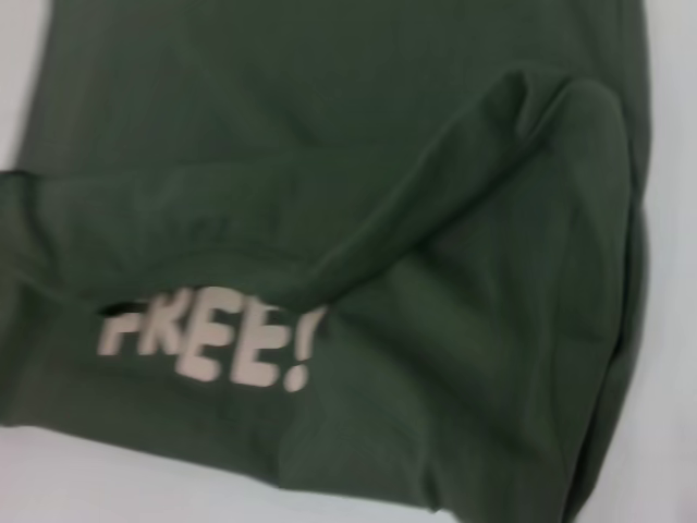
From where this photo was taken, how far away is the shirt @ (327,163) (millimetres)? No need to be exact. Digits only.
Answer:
372
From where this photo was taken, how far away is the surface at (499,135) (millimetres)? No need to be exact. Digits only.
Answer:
294
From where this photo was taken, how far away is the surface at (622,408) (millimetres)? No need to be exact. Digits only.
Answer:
258
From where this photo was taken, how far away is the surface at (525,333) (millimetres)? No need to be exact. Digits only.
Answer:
279
